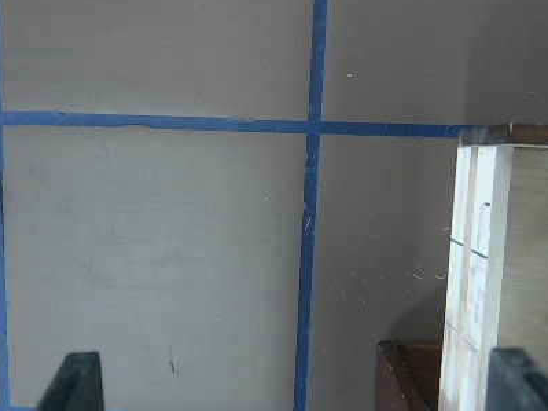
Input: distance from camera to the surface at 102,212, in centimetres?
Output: about 48.7 centimetres
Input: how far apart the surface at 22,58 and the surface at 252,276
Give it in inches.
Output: about 9.3 inches
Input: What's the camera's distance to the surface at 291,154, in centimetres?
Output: about 48.2 centimetres
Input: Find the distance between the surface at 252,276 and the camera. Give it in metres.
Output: about 0.497 metres
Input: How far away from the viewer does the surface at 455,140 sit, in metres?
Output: about 0.482 metres
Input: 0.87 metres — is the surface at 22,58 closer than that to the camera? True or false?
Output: true
